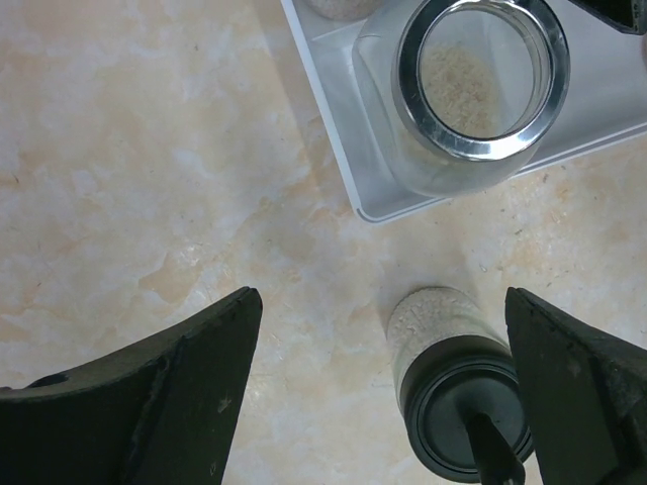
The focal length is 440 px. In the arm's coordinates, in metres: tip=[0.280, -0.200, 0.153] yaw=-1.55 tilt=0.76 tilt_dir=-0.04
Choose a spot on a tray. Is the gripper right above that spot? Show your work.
Tray: pixel (619, 106)
Spot straight below the gripper: (369, 249)
Offset right in the picture ≈ 0.159 m
Offset up in the picture ≈ 0.092 m
Picture right, in the arm's axes = (cos(yaw), sin(yaw)) = (cos(-1.55), sin(-1.55)) = (0.021, -1.000)
Picture up, in the arm's axes = (-sin(yaw), cos(yaw)) = (1.000, 0.021)
Move = offset right × picture right + offset up × picture up = 0.159 × (0.021, -1.000) + 0.092 × (1.000, 0.021) = (0.095, -0.157) m
Target = tip + move = (0.280, -0.200) + (0.095, -0.157) = (0.375, -0.357) m
Distance to move = √(0.095² + (-0.157)²) = 0.184 m
Lined up (within 0.02 m)? 0.184 ≥ 0.02, so no
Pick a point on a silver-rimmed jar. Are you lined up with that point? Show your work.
Silver-rimmed jar: pixel (461, 61)
Spot straight below the gripper: (369, 249)
Offset right in the picture ≈ 0.032 m
Offset up in the picture ≈ 0.086 m
Picture right, in the arm's axes = (cos(yaw), sin(yaw)) = (cos(-1.55), sin(-1.55)) = (0.021, -1.000)
Picture up, in the arm's axes = (-sin(yaw), cos(yaw)) = (1.000, 0.021)
Move = offset right × picture right + offset up × picture up = 0.032 × (0.021, -1.000) + 0.086 × (1.000, 0.021) = (0.087, -0.030) m
Target = tip + move = (0.280, -0.200) + (0.087, -0.030) = (0.367, -0.230) m
Distance to move = √(0.087² + (-0.030)²) = 0.092 m
Lined up (within 0.02 m)? 0.092 ≥ 0.02, so no
